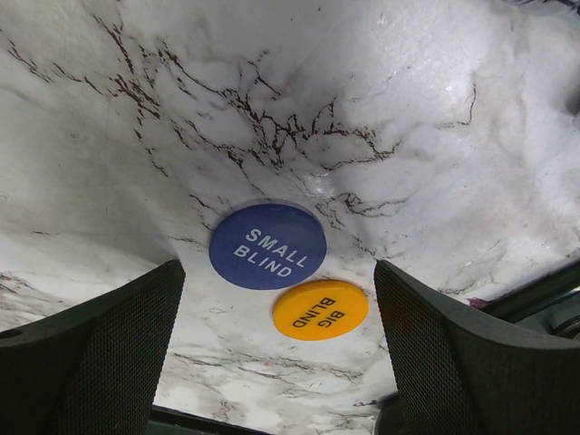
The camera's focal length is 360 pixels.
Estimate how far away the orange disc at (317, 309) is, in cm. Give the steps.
Actual size ≈ 4.9 cm
Edge pixels: (273, 309), (368, 309)
Apparent size = 368 - 273 = 95 px
Distance from the camera = focal length × actual size / apparent size = 360 × 4.9 / 95 = 18.6 cm
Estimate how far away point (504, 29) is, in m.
0.099
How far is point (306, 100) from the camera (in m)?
0.107
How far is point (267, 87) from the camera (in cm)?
10.3
